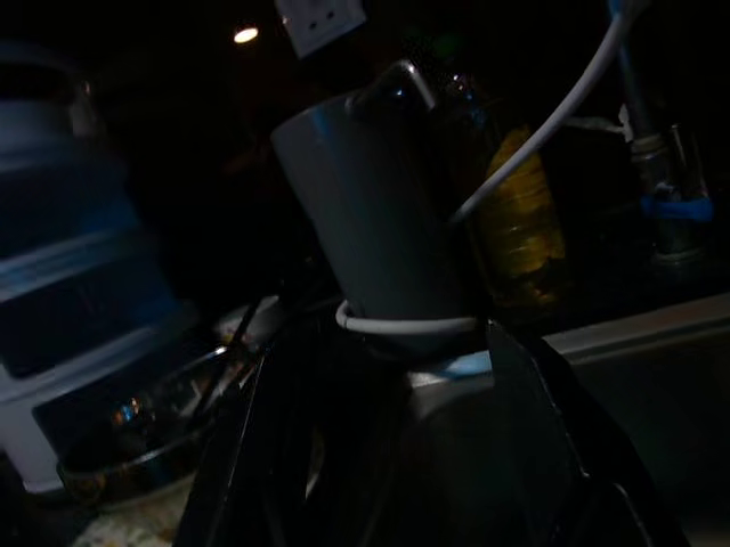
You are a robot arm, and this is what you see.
In this image, which is closer: the spot at pixel <3, 138> or the spot at pixel <674, 193>?
Options: the spot at pixel <3, 138> | the spot at pixel <674, 193>
Answer:
the spot at pixel <674, 193>
Estimate how far from the lens the spot at pixel <374, 130> is.
Options: 606 mm | 375 mm | 981 mm | 231 mm
Answer:
375 mm
what is distance between the spot at pixel <71, 150> and the spot at pixel <387, 114>
Options: 334 mm | 517 mm
Answer:
334 mm
From where this photo was taken, how far away is the spot at pixel <403, 67>?
Options: 175 mm | 61 mm | 296 mm | 103 mm
Answer:
296 mm
Can you tell me whether the spot at pixel <387, 114> or the spot at pixel <71, 150> is closer to the camera?
Options: the spot at pixel <387, 114> | the spot at pixel <71, 150>
Answer:
the spot at pixel <387, 114>
Estimate depth: the spot at pixel <106, 133>.
Options: 947 mm | 183 mm | 547 mm | 316 mm
Answer:
547 mm
Not the pixel distance, the real one: how far is the spot at pixel <106, 133> from the spot at pixel <403, 67>?
Options: 662 mm | 420 mm
Answer:
420 mm
